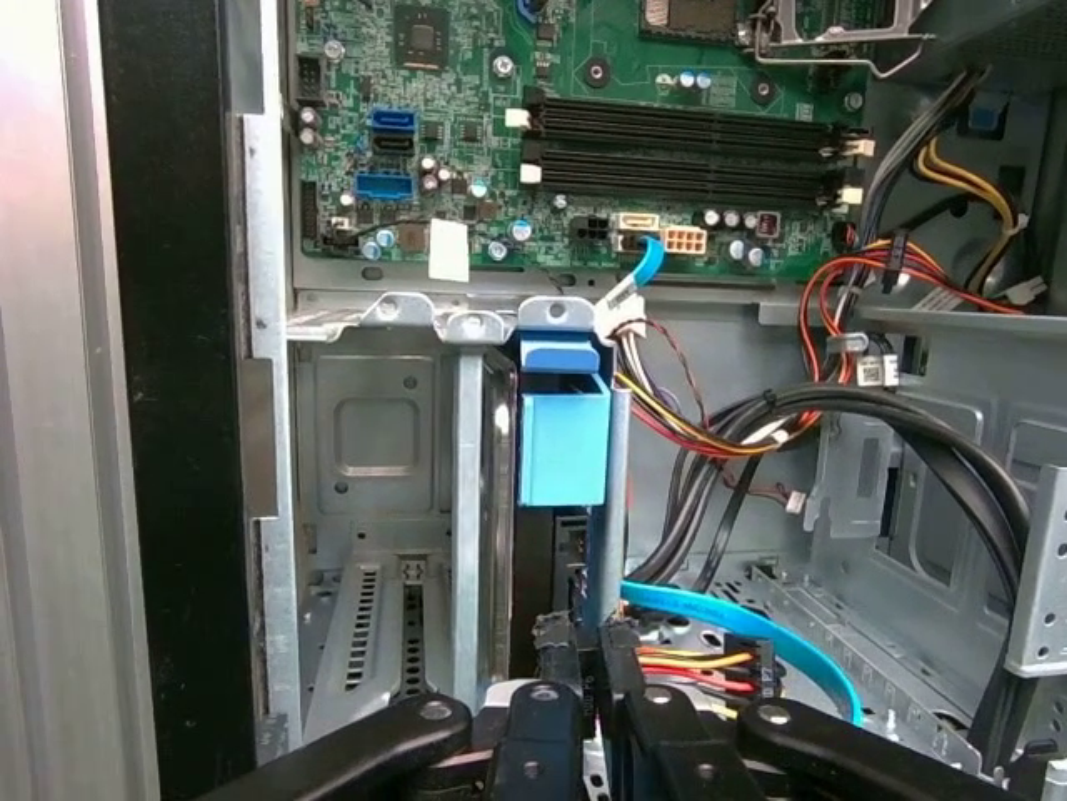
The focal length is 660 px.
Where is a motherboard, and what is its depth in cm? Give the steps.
Pixel: (572, 129)
Endpoints: (297, 140), (864, 140)
Size in pixels = 864 - 297 = 567 px
Physical size ~ 24.1 cm
Distance from the camera = focal length * physical size / size in pixels = 660 * 24.1 / 567 = 28.1 cm
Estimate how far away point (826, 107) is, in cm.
30.0
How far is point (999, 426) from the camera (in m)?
0.233
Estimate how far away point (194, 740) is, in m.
0.134
